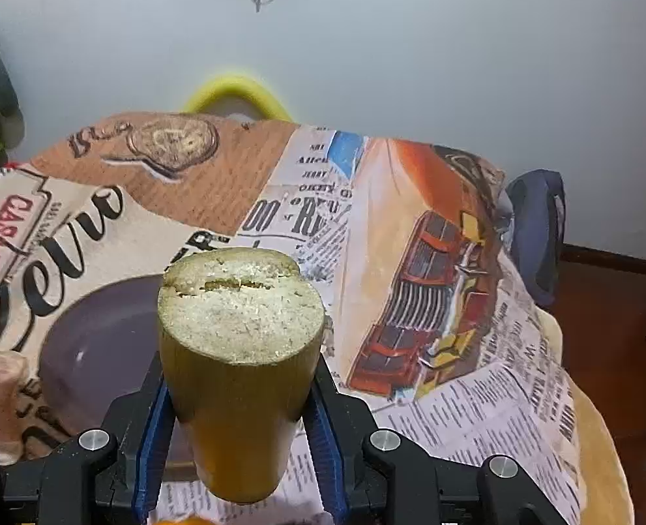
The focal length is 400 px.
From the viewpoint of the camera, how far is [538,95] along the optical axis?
116.2cm

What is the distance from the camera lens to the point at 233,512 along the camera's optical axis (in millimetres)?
198

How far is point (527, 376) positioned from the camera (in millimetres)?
302

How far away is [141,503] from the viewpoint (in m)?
0.060

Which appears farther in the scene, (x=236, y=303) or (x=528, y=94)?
(x=528, y=94)

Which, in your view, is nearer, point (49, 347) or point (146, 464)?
point (146, 464)

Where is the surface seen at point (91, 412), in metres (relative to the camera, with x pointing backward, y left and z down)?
(-0.214, 0.143, 0.098)

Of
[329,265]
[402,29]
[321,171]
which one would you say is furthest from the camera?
[402,29]

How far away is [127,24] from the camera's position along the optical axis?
1034 mm

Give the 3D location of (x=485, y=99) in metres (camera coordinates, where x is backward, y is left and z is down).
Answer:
(-1.191, -0.562, -0.526)

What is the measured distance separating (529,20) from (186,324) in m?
1.422

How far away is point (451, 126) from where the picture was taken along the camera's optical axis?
4.114 ft

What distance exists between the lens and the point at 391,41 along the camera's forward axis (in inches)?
43.25

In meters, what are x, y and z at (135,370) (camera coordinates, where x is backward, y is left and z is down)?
(-0.265, 0.134, 0.080)

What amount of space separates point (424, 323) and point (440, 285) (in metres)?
0.051

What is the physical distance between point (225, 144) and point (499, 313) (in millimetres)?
412

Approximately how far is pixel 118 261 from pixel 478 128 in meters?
1.239

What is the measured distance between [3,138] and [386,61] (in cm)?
151.7

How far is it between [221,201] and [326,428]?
40.8 cm

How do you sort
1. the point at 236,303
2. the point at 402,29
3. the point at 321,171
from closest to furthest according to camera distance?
the point at 236,303
the point at 321,171
the point at 402,29

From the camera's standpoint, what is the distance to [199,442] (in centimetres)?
9.7

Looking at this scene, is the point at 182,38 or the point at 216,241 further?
the point at 182,38

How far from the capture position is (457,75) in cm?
115.0
